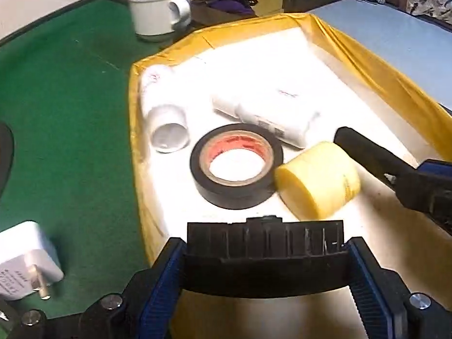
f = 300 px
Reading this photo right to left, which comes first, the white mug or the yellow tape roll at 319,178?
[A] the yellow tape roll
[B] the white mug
[A]

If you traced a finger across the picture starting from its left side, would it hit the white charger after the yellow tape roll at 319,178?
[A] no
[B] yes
[A]

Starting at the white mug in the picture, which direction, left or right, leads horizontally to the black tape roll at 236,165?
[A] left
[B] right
[B]

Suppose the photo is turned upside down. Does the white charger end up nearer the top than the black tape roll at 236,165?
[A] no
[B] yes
[B]

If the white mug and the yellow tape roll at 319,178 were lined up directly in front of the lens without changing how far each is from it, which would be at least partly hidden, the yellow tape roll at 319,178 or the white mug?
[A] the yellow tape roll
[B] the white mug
[B]

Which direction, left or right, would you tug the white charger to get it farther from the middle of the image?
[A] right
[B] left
[B]

